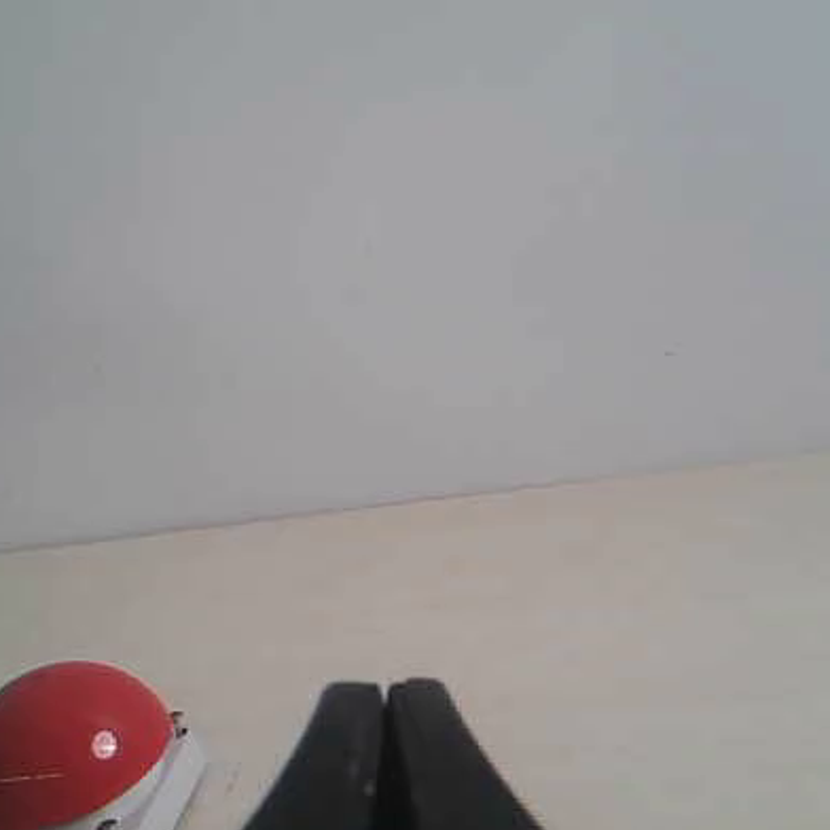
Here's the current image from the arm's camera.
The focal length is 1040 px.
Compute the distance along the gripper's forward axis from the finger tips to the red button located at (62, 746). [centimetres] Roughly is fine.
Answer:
25
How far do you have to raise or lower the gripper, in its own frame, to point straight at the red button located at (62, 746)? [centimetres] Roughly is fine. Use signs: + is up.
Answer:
-17
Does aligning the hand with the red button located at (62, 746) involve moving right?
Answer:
no
